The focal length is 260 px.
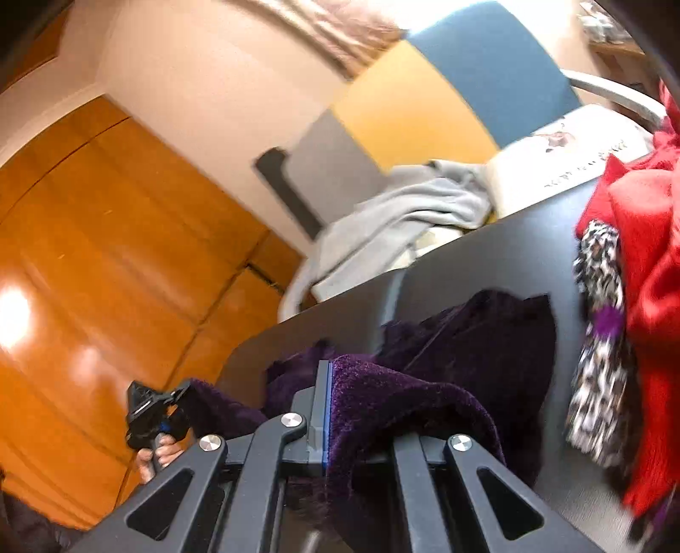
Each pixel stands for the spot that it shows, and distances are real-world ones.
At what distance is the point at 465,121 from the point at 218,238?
51.65 inches

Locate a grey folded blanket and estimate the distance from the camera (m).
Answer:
[404,213], 0.662 m

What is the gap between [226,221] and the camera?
4.640 feet

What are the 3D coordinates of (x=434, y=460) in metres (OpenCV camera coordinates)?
(0.030, 0.049, 0.064)

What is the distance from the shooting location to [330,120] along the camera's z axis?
2.600 feet

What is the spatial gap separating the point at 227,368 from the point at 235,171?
3.661 ft

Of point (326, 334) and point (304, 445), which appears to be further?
point (326, 334)

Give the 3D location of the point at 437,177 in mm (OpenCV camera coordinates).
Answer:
(290, -338, 644)

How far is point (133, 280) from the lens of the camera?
983 mm

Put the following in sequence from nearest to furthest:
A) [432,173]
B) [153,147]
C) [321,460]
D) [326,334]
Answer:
[321,460] < [326,334] < [432,173] < [153,147]

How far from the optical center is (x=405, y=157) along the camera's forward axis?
75.8 cm

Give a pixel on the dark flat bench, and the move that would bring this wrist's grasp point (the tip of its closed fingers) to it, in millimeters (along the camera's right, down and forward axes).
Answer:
(489, 255), offset (201, -90, 167)

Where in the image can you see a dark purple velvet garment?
[468,336]

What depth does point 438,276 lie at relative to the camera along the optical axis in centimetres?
35.7

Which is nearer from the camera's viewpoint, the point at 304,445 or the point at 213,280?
the point at 304,445

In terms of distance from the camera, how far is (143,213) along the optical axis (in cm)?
108.4

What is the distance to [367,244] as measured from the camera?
0.740 m

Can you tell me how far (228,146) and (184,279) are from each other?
0.786 meters

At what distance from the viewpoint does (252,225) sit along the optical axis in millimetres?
1521

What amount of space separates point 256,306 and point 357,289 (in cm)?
94.5
